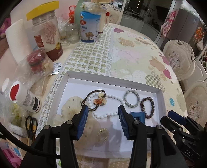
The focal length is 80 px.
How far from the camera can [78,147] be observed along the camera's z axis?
0.437 ft

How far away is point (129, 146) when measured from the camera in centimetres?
16.3

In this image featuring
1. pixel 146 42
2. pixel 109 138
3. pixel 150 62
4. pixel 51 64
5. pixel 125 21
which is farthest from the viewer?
pixel 125 21

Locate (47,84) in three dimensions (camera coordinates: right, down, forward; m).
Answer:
(-0.197, -0.007, 0.227)

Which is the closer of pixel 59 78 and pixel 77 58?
pixel 59 78

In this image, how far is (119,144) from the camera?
165mm

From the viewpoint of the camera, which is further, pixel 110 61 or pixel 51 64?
pixel 110 61

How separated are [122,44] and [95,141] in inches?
18.54

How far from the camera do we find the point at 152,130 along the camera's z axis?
2.55 inches

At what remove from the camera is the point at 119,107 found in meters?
0.116

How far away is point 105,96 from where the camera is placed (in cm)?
22.8

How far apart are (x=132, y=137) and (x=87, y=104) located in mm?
155

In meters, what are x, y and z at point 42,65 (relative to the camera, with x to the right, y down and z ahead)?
(-0.200, -0.071, 0.196)

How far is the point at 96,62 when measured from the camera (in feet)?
0.978

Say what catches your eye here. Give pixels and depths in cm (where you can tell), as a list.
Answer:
- clear coil tie [103,135]
- grey hair ring [132,98]
- butterfly charm [99,100]: 21.1 cm
- paper roll [16,41]
- white bead necklace [111,114]
- white shallow box [129,82]: 23.8 cm

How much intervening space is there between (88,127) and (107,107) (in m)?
0.078

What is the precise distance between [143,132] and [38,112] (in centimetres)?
26.6

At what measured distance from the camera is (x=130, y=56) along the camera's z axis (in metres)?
0.350
